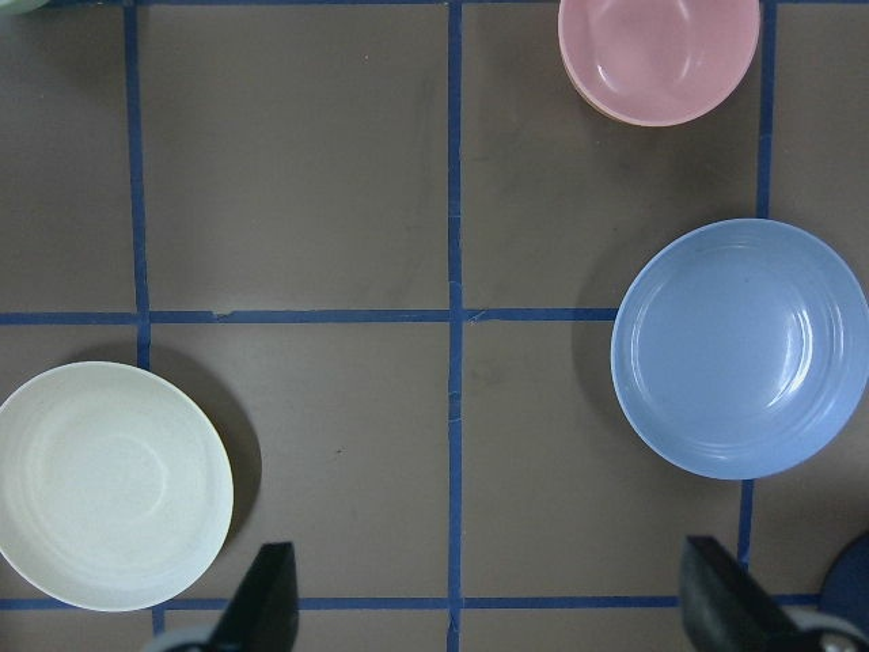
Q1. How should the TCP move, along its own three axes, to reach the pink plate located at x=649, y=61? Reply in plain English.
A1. It's 14.5 cm to the right, 21.9 cm up and 33.7 cm forward.

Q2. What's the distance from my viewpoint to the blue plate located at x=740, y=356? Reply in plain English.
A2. Looks like 49.9 cm.

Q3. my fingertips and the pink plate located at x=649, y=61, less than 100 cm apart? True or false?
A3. True.

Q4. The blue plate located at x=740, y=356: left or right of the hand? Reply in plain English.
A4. Pretty sure it's right.

